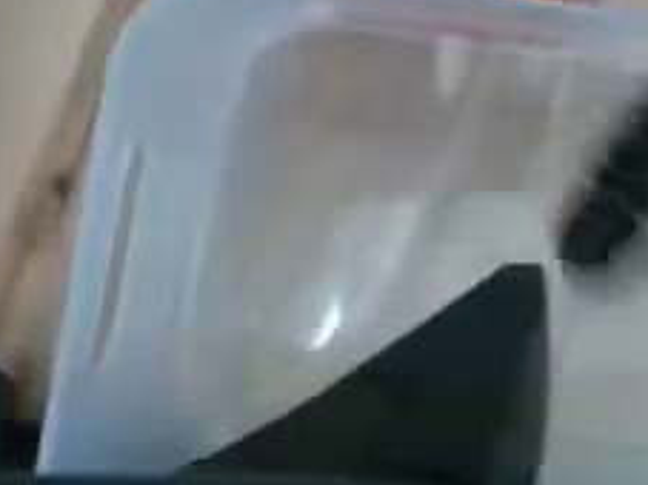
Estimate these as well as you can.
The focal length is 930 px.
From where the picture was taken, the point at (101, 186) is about 255 mm away.
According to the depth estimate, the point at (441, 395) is 70 mm from the camera.
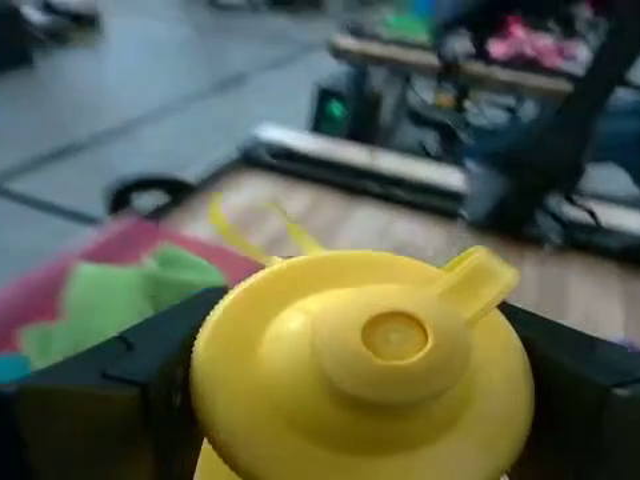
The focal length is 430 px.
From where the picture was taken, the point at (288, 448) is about 61 mm away.
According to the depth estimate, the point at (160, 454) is 67 mm from the camera.
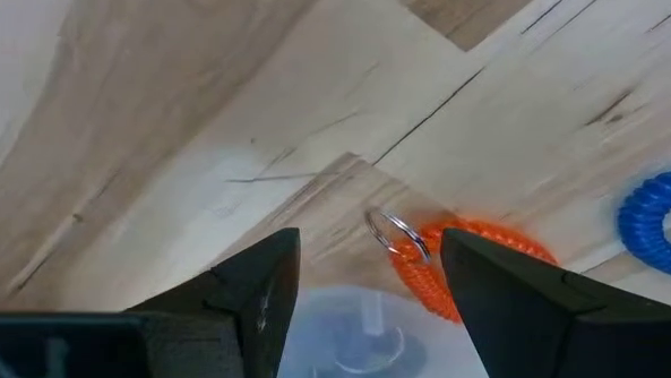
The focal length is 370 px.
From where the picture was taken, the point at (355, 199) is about 129 mm away.
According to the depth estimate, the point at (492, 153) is 123 mm from the camera.
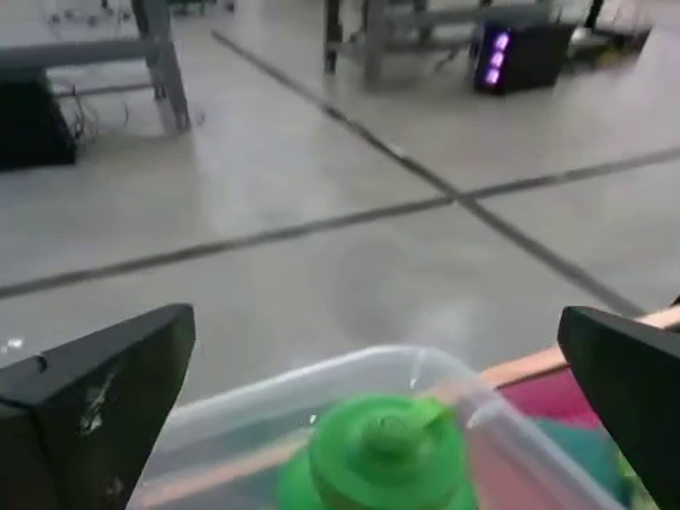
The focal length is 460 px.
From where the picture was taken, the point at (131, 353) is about 76 mm away.
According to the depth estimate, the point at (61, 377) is 63 mm from the camera.
